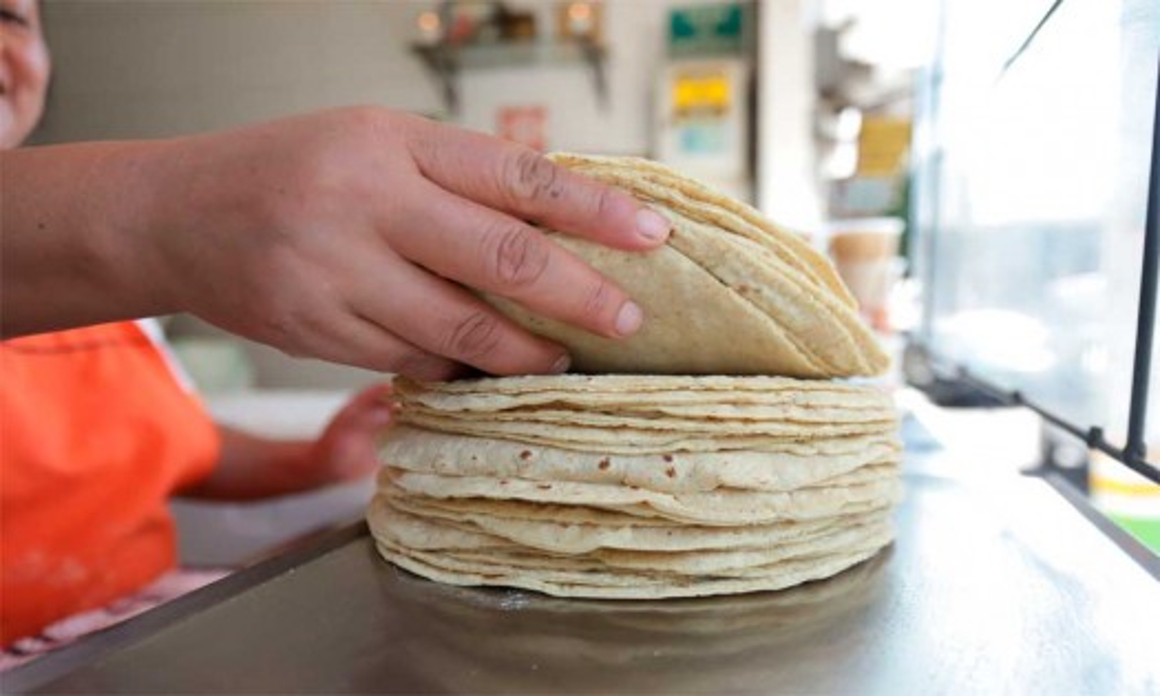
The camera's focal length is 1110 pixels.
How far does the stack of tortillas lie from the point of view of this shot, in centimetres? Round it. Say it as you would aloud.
Thirty-two centimetres

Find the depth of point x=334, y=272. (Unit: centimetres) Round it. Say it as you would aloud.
Twenty-eight centimetres

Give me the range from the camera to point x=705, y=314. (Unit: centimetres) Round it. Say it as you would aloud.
Thirty-two centimetres

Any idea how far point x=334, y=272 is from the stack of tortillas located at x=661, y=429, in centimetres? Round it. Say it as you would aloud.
Ten centimetres

